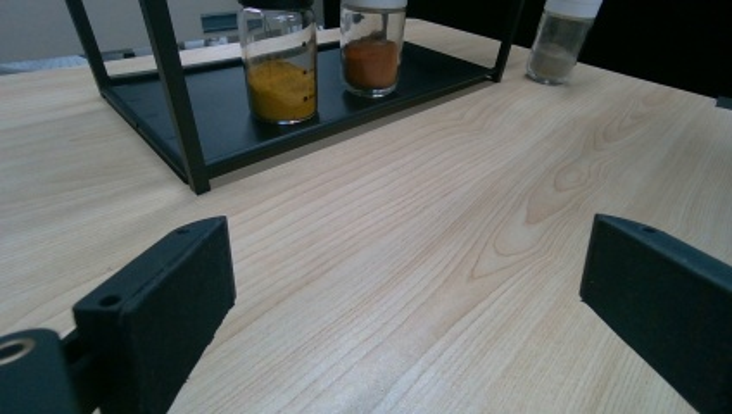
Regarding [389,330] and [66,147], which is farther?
[66,147]

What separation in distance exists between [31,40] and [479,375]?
168.1 centimetres

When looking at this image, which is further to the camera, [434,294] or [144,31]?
[144,31]

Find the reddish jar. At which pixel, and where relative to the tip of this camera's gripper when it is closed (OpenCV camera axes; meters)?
[372,47], offset (-0.004, -0.158, 0.237)

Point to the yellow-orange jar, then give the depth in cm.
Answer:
[275,66], 29.0 cm

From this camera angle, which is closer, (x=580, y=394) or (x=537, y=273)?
(x=580, y=394)

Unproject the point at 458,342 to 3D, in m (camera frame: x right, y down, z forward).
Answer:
(0.044, 0.064, 0.178)

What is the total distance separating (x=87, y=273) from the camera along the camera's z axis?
19.5 centimetres

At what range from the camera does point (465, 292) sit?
0.202 metres

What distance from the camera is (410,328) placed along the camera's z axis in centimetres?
18.2

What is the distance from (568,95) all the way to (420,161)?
0.272 meters

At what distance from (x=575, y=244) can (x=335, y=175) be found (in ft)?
0.558

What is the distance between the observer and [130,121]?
311 millimetres

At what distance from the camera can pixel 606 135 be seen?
1.234ft

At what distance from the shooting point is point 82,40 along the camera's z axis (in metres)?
0.323

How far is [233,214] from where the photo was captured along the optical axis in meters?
0.239

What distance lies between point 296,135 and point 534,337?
214mm

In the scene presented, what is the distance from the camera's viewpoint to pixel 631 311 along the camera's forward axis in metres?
0.081

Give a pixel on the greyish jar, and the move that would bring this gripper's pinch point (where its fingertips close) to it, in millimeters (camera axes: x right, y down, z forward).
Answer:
(561,40), offset (223, -206, 328)

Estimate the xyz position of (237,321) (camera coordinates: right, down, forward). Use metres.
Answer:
(-0.061, 0.055, 0.179)
